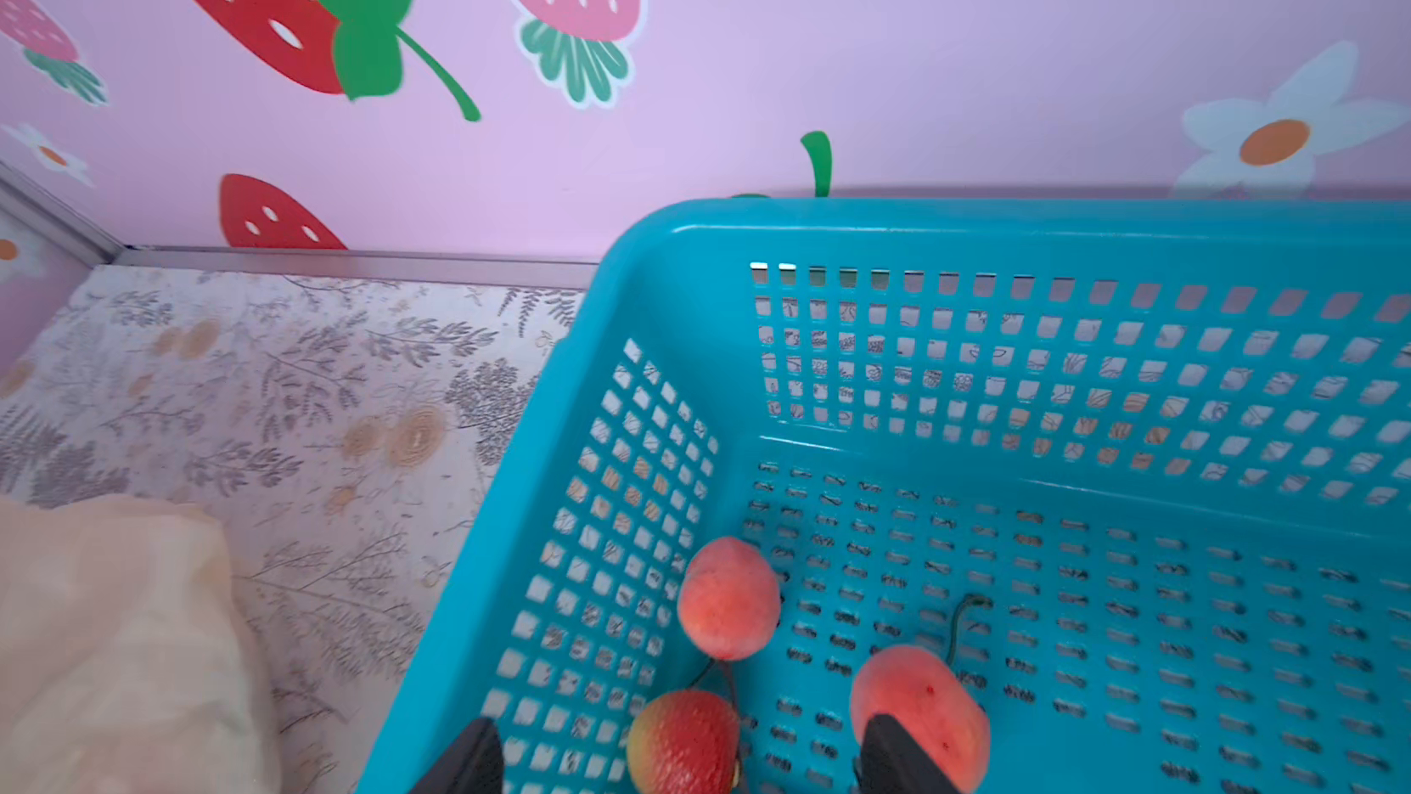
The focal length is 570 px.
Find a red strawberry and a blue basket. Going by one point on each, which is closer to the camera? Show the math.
Red strawberry: pixel (683, 751), depth ≈ 19.2 cm
Blue basket: pixel (1112, 230), depth ≈ 15.9 cm
Comparison: 15.9 < 19.2
Closer: blue basket
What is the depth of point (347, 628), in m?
0.296
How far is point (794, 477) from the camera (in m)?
0.261
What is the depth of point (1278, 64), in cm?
20.0
